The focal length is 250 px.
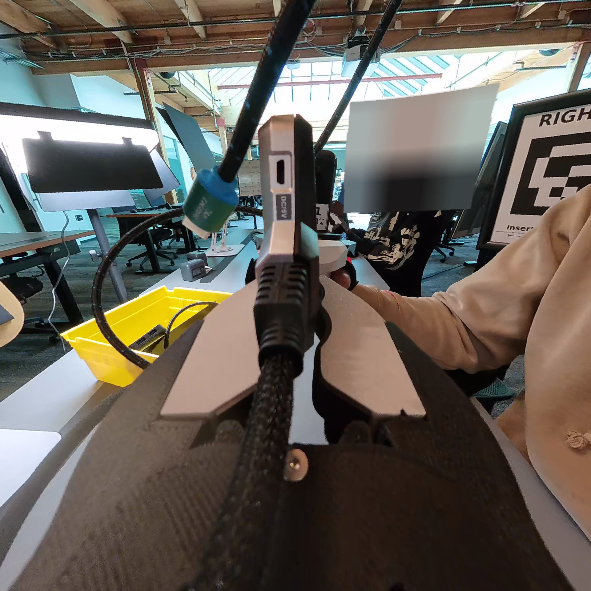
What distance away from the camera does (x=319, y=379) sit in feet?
0.237

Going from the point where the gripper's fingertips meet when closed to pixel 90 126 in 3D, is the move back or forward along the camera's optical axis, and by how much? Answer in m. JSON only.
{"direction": "forward", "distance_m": 0.235}

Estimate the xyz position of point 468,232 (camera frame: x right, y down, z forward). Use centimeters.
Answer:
(58.1, -21.1, 83.0)

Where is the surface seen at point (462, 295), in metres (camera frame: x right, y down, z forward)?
(0.249, 0.000, 0.369)

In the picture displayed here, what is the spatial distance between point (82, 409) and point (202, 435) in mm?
470

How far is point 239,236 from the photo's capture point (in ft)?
5.180

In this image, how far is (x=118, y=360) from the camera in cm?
37.9

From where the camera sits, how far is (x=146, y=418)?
2.42 inches

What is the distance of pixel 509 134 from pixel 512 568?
2.550ft

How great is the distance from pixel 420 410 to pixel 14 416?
1.908 ft

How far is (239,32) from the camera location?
3967 millimetres

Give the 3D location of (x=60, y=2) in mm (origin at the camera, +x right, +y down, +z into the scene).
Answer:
(-3253, -4067, 3436)

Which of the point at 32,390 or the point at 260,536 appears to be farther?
the point at 32,390

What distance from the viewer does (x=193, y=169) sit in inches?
39.00

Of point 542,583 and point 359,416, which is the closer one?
point 542,583

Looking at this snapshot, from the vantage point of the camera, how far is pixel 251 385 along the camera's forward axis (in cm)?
7.0

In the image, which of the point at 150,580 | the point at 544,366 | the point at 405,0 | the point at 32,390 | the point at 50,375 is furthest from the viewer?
the point at 405,0

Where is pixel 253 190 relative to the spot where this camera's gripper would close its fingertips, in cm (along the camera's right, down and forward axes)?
(-42.2, -103.5, 233.3)

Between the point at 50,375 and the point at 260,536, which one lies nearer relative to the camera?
the point at 260,536

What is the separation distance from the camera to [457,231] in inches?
30.85

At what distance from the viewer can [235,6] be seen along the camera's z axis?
142.99 inches

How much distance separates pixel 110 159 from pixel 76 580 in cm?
52.6

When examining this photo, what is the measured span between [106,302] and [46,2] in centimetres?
453.7

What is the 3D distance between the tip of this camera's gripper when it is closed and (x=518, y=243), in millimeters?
358

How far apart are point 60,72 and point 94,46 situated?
2.448 feet

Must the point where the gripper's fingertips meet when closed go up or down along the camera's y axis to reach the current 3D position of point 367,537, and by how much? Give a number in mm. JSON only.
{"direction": "down", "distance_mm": 49}

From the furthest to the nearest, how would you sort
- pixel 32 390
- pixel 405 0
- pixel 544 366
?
pixel 405 0 > pixel 32 390 > pixel 544 366
